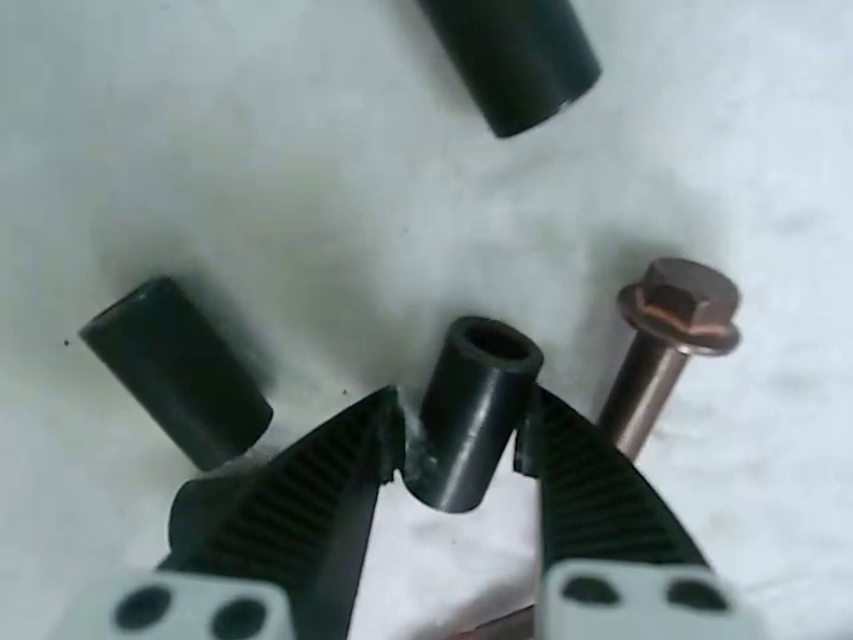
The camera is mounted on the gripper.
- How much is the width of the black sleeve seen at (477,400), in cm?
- Around 1.9cm across.
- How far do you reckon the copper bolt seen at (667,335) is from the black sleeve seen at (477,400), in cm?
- approx 3.7cm
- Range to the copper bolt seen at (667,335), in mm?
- Maybe 111mm.
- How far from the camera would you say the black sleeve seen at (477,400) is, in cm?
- Depth: 11.6cm.
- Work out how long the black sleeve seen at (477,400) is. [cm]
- I'd put the black sleeve seen at (477,400) at 4.1cm.
